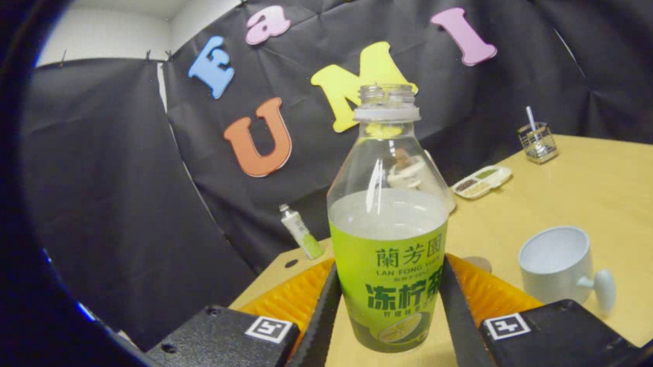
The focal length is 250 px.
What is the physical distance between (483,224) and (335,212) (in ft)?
1.369

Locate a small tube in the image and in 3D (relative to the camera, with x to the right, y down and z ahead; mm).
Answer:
(300,232), at (-81, 170, 735)

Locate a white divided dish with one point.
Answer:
(482, 181)

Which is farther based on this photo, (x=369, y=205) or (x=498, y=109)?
(x=498, y=109)

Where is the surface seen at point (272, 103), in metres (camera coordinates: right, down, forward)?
(-0.237, -0.364, 0.967)

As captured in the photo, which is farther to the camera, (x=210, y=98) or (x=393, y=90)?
(x=210, y=98)

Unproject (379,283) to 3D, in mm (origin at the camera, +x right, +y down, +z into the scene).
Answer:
(22, 54, 106)

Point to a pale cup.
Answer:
[556,262]

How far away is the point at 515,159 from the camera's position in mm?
596

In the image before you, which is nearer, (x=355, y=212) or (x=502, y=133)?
(x=355, y=212)

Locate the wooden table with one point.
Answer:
[625,201]

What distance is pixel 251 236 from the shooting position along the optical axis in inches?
42.69

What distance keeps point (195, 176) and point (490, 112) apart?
1.291 m

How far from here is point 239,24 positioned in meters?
0.956

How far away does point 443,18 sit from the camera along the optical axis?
677mm

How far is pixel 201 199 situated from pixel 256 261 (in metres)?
0.407

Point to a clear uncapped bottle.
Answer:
(389, 239)

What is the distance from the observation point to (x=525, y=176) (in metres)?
0.459

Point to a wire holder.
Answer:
(539, 142)

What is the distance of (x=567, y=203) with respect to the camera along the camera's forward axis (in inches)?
10.56

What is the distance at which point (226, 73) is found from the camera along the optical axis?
1.013m

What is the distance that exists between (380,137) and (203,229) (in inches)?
43.27

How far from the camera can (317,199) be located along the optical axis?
96.2cm
